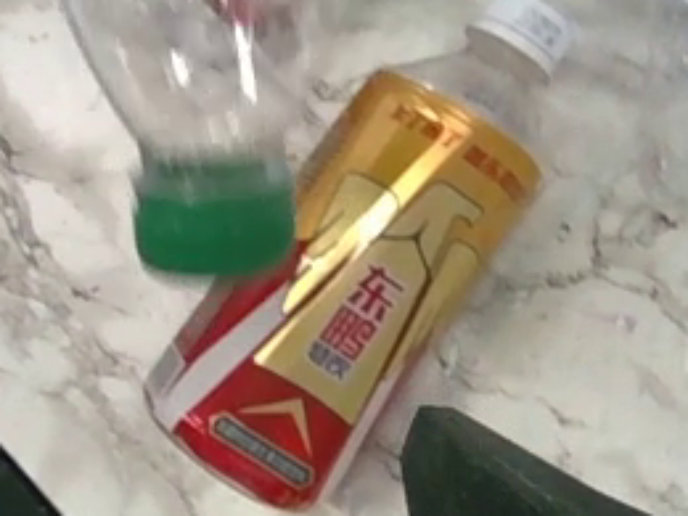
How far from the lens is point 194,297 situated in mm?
462

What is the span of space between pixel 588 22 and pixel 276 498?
197 mm

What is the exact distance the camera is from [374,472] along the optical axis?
16.39 inches

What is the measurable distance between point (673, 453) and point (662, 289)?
5.2 cm

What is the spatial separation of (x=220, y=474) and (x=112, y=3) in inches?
7.74

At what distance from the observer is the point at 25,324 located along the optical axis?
494 millimetres

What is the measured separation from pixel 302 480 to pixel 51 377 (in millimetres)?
159

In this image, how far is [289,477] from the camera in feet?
1.212

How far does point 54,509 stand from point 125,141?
0.528 feet

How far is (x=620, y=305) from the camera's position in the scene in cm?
39.7

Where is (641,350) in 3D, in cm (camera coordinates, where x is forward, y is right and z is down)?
(39.2, 9.2, 3.0)

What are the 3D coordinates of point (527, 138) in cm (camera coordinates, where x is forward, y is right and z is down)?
(40.9, 5.9, -4.0)

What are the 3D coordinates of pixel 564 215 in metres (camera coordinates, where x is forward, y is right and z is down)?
(0.411, 0.072, -0.014)

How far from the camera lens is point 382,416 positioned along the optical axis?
41.9 cm

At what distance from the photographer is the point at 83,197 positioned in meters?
0.496

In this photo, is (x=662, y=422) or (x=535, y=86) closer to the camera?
(x=662, y=422)

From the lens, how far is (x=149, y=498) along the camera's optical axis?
45.0 cm

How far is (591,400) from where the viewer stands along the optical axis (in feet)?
1.292

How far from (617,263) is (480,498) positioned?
28.5 centimetres
